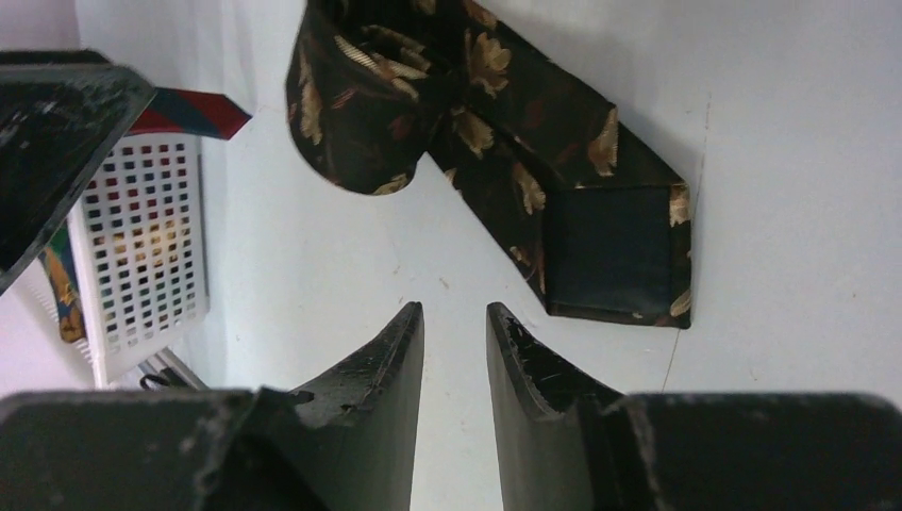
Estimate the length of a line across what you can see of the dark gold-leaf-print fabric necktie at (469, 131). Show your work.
Actual span ≈ 17.5 cm
Edge pixels: (300, 30), (690, 264)
Apparent span = √((690 - 300)² + (264 - 30)²) = 455 px
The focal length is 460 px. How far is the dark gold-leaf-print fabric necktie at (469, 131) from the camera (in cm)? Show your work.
Depth = focal length · actual span / apparent span = 460 · 17.5 / 455 = 17.7 cm
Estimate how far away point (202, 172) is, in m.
0.40
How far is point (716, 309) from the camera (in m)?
0.17
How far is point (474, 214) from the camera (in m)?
0.23
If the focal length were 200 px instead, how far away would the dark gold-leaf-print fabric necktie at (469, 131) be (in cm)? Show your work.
Depth = focal length · actual span / apparent span = 200 · 17.5 / 455 = 7.7 cm
